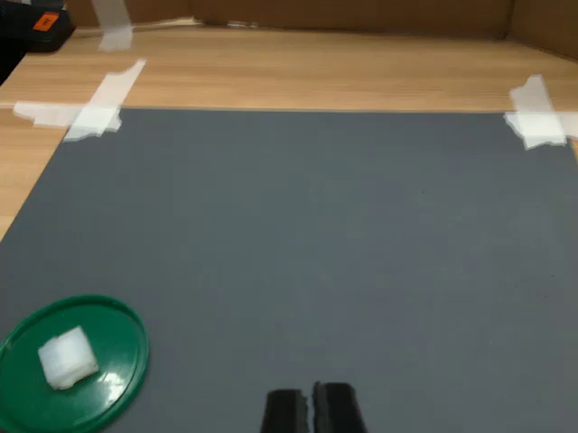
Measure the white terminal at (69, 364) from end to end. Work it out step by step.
Actual span ~ 2.8 cm
Opposite edges: (56, 336), (77, 381)
Span in the image = sqrt((77 - 56)**2 + (381 - 336)**2) = 50 px
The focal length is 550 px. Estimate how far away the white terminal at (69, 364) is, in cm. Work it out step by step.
Distance = focal length * actual span / span in the image = 550 * 2.8 / 50 = 30.8 cm
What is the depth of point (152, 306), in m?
0.334
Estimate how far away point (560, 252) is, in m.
0.347
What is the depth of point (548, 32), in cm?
50.1
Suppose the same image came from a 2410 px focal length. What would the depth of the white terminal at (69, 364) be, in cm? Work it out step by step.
Distance = focal length * actual span / span in the image = 2410 * 2.8 / 50 = 135.0 cm
